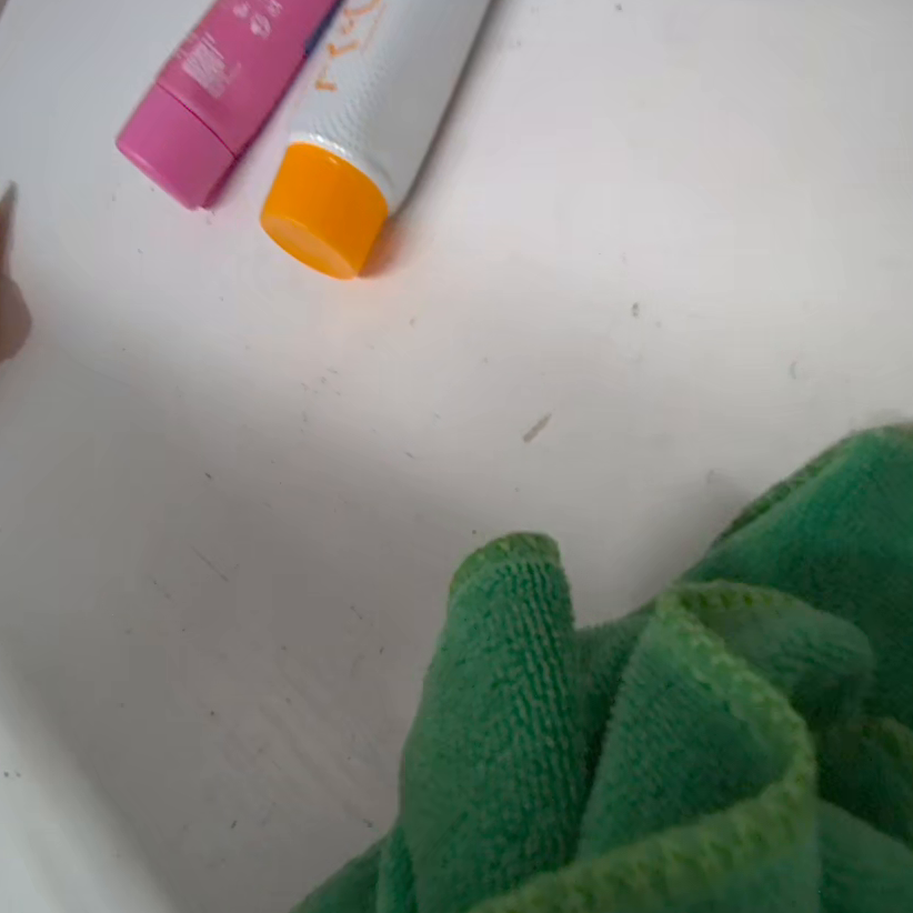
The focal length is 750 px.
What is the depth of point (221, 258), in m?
0.217
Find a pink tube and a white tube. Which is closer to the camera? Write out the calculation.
Pink tube: at (221, 86), depth ~ 21.9 cm
White tube: at (391, 53), depth ~ 16.8 cm
Compare the depths: 16.8 < 21.9
Closer to the camera: white tube
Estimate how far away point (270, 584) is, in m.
0.183
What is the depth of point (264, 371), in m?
0.196
